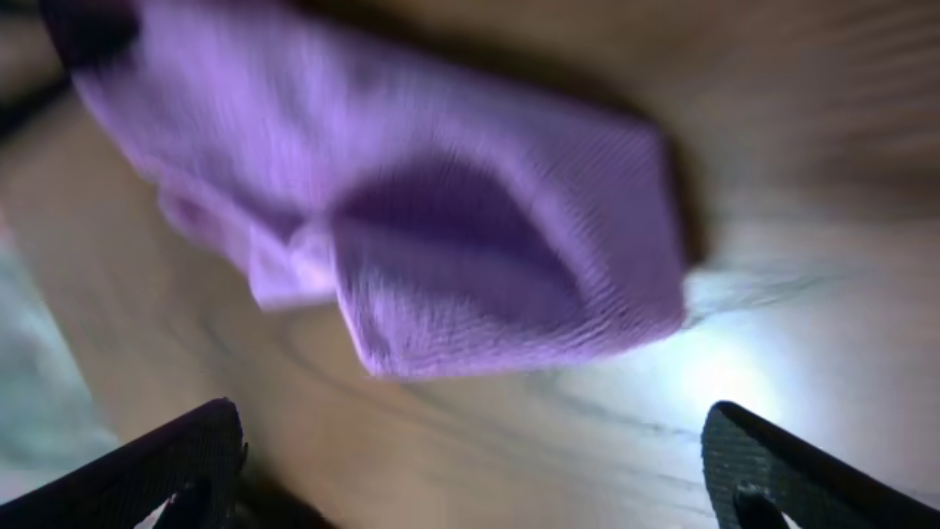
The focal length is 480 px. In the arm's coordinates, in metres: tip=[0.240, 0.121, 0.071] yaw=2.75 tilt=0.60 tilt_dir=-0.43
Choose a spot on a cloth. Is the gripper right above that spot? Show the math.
Cloth: at (403, 185)
Where the gripper would land: (533, 366)
Offset right in the picture ≈ -0.058 m
Offset up in the picture ≈ 0.032 m
Picture right, in the arm's axes = (cos(yaw), sin(yaw)) = (cos(2.75), sin(2.75)) = (-0.924, 0.382)
Picture up, in the arm's axes = (-sin(yaw), cos(yaw)) = (-0.382, -0.924)
Move = offset right · picture right + offset up · picture up = -0.058 · (-0.924, 0.382) + 0.032 · (-0.382, -0.924) = (0.041, -0.052) m
Target = tip + move = (0.240, 0.121) + (0.041, -0.052) = (0.281, 0.069) m
Distance to move = √(0.041² + (-0.052)²) = 0.066 m
Lined up (within 0.02 m)? 0.066 ≥ 0.02, so no
